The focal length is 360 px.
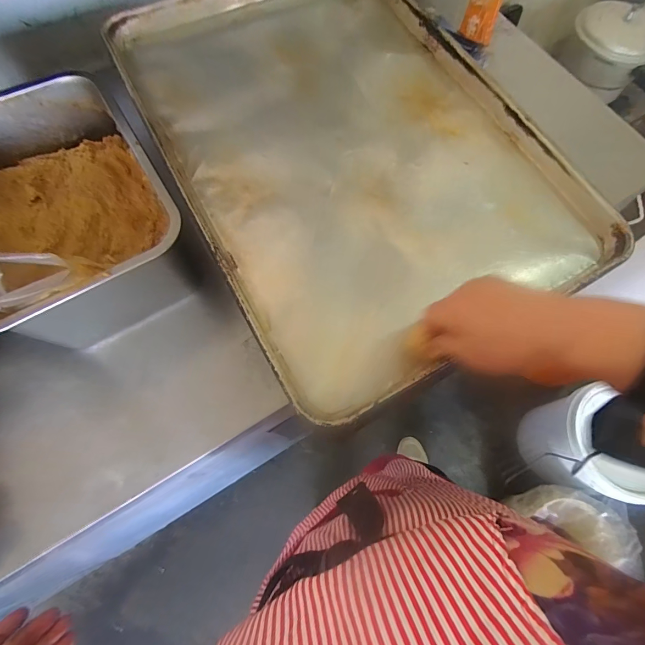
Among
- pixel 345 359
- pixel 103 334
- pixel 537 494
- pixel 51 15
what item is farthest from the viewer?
pixel 537 494

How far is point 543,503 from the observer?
917 mm

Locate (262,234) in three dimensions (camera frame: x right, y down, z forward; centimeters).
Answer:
(-6.2, -9.7, 40.2)

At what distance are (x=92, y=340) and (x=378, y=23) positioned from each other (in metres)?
0.624

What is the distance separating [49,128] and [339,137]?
1.555ft

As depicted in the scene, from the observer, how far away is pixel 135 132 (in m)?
0.511

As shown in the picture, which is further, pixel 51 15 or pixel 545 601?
pixel 51 15

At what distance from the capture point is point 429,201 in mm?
399

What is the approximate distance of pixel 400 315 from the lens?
36.7 centimetres

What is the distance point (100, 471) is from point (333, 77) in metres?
0.623

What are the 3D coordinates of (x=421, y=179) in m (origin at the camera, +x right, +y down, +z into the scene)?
(0.117, -0.165, 0.407)

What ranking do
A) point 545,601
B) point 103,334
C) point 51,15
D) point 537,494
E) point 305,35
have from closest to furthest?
point 545,601 → point 305,35 → point 103,334 → point 51,15 → point 537,494

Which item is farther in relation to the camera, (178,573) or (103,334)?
(178,573)

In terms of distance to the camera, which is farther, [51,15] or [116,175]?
[51,15]

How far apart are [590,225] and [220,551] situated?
51.76 inches

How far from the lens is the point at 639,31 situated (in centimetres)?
108.2

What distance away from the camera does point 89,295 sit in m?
0.514

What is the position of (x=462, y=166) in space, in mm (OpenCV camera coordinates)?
(171, -187, 418)

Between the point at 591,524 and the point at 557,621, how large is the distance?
3.418 feet

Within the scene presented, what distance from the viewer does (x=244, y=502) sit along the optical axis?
121.5cm

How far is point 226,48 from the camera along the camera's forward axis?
51.5cm

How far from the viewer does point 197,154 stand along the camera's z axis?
43.5cm

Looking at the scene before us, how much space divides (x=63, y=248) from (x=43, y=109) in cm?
22.6
